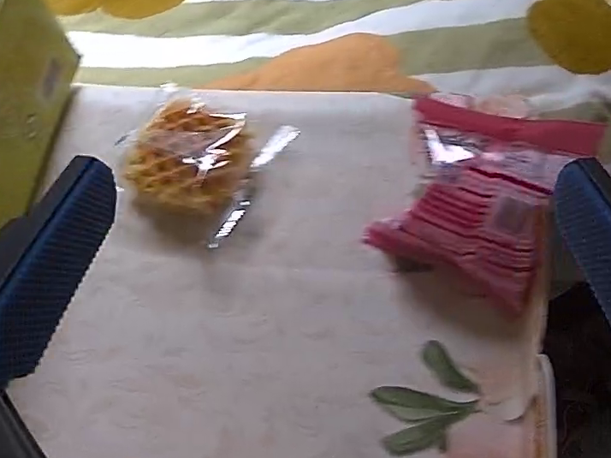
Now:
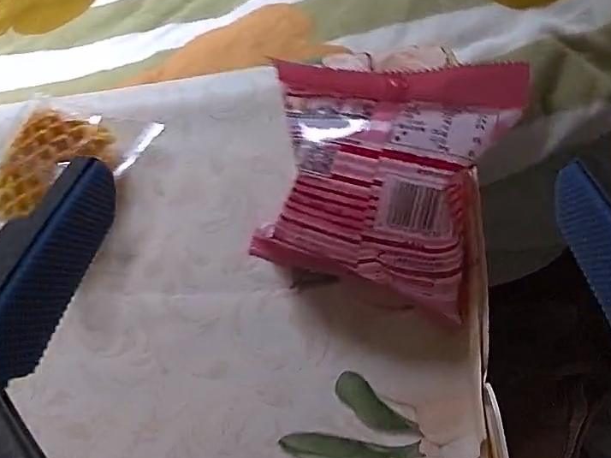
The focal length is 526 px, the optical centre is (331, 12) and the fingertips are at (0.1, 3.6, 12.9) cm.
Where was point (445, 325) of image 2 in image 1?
[509, 311]
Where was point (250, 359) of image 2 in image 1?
[354, 326]
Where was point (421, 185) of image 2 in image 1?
[521, 201]
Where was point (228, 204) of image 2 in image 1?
[351, 201]
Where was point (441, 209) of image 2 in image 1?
[530, 220]
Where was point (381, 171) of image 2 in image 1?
[494, 188]
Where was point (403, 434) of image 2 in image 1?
[467, 393]
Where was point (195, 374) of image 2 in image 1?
[306, 335]
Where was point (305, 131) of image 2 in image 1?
[438, 152]
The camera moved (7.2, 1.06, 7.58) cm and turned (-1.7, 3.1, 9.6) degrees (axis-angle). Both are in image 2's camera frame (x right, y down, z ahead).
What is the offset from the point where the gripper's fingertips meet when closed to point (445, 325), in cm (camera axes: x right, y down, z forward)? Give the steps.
In image 1: (509, 311)
Lens distortion: too large to triangulate
Estimated depth ≈ 21.6 cm
Right of the camera ≈ 5.5 cm
Down from the camera ≈ 15.0 cm
From the fingertips = (right, down, depth) - fingertips = (5.5, 15.0, 21.6) - (0.1, 3.6, 12.9) = (5.4, 11.4, 8.7) cm
If I closed now, would that point be between the fingertips? no
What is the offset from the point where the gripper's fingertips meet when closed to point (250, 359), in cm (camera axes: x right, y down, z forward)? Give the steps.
In image 1: (354, 326)
Lens distortion: too large to triangulate
Estimated depth ≈ 21.8 cm
Right of the camera ≈ -4.0 cm
Down from the camera ≈ 17.3 cm
From the fingertips = (right, down, depth) - fingertips = (-4.0, 17.3, 21.8) - (0.1, 3.6, 12.9) = (-4.1, 13.7, 8.9) cm
If I closed now, would that point be between the fingertips? no
